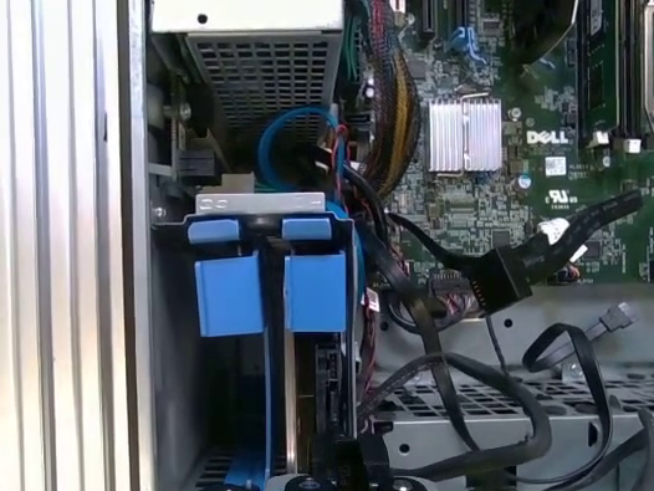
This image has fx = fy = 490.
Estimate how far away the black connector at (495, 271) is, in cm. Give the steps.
Real size: about 1.4 cm
Edge pixels: (487, 253), (511, 305)
Size in the image = sqrt((511 - 487)^2 + (305 - 253)^2) = 57 px
Distance from the camera = focal length * real size / size in the image = 490 * 1.4 / 57 = 12.0 cm
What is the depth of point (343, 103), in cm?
29.6
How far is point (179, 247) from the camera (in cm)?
17.0
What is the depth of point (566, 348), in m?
0.311
